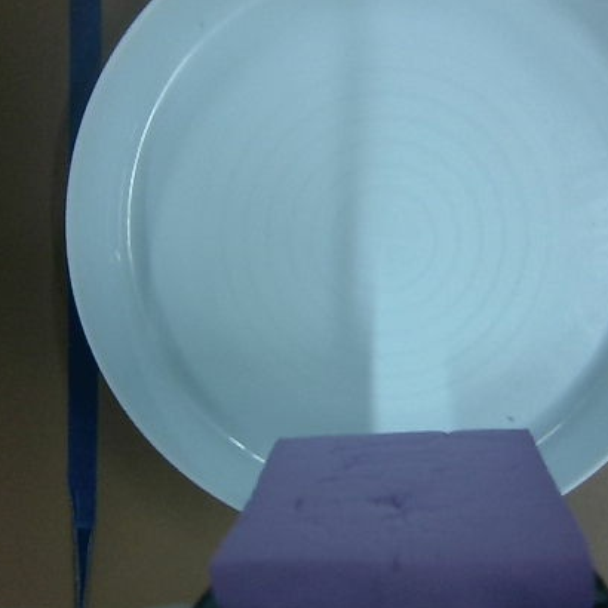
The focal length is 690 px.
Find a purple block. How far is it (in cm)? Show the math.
Location: (429, 546)
Edge pixels: (221, 545), (585, 545)
Apparent size = 585 − 221 = 364 px
Physical size ≈ 6.2 cm
Depth = focal length × physical size ÷ apparent size = 690 × 6.2 ÷ 364 = 11.8 cm
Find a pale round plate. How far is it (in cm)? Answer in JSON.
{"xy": [390, 190], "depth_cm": 21.7}
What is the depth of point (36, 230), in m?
0.226
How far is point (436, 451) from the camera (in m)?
0.150
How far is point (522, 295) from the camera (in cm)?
22.2
